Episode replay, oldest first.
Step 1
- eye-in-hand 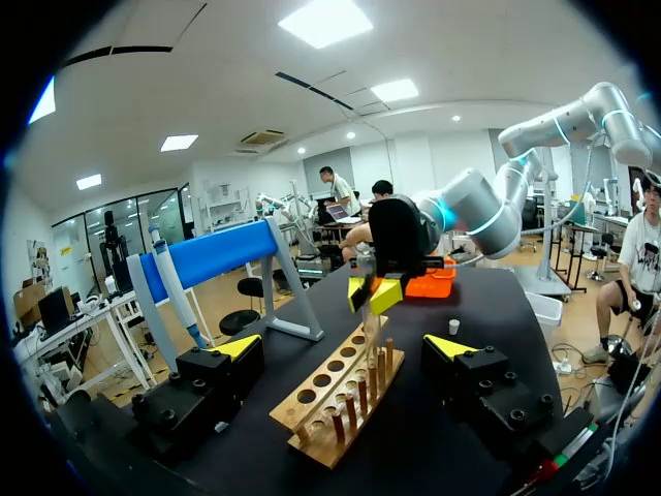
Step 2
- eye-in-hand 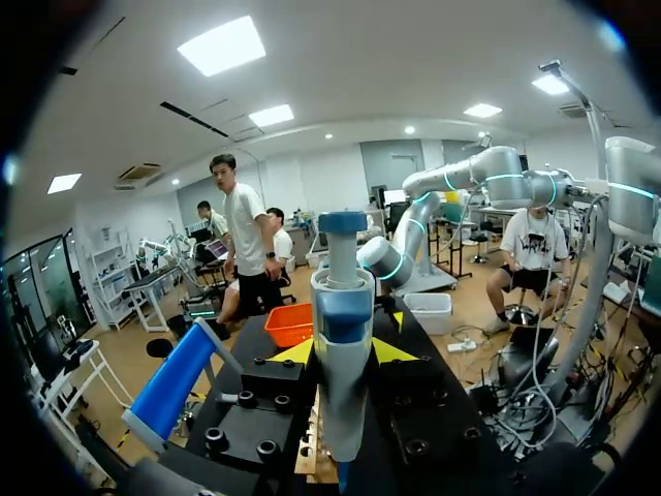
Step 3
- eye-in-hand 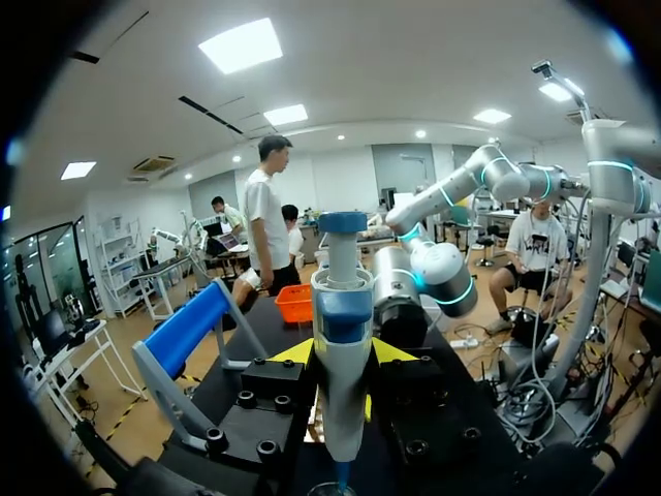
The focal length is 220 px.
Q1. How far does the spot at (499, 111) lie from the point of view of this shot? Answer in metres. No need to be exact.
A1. Roughly 2.5 meters

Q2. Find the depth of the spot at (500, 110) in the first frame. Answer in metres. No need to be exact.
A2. Roughly 2.5 meters

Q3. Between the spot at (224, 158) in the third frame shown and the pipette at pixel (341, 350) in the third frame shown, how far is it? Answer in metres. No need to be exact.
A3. Roughly 5.0 meters

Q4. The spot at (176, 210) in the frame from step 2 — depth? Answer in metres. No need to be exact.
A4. Roughly 5.0 meters

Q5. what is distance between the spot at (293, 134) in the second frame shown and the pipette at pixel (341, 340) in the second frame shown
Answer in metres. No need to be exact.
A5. Roughly 4.3 meters

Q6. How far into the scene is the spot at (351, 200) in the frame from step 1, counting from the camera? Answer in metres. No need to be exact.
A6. Roughly 3.2 meters

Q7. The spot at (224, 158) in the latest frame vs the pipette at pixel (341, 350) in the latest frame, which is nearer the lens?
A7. The pipette at pixel (341, 350) in the latest frame

